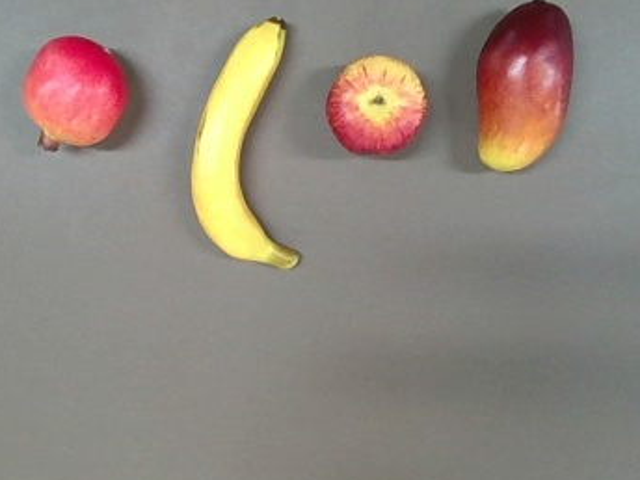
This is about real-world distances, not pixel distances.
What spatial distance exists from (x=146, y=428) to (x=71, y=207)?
0.20m

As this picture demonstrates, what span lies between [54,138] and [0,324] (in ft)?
0.59

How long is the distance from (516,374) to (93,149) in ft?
1.30

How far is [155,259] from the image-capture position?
1.947ft

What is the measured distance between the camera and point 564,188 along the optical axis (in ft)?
1.94

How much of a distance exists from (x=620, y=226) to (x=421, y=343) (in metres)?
0.18

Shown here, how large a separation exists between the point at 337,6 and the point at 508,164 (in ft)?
0.59

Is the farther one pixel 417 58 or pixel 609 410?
pixel 609 410

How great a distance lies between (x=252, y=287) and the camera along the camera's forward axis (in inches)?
23.53

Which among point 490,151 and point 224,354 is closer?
point 490,151

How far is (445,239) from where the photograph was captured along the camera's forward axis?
23.41 inches

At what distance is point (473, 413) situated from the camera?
61.3cm

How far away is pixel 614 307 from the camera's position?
603mm

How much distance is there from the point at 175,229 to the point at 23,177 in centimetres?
13.4

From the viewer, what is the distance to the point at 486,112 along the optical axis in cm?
54.5

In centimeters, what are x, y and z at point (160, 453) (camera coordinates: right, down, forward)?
(-13.9, 18.6, 61.4)

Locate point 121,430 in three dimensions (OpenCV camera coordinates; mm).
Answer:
(-173, 167, 611)

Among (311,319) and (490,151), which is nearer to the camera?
(490,151)

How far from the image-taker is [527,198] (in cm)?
59.1

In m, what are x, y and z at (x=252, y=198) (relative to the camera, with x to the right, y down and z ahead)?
(-0.056, -0.034, 0.589)

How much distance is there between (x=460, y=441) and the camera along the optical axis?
2.020 feet
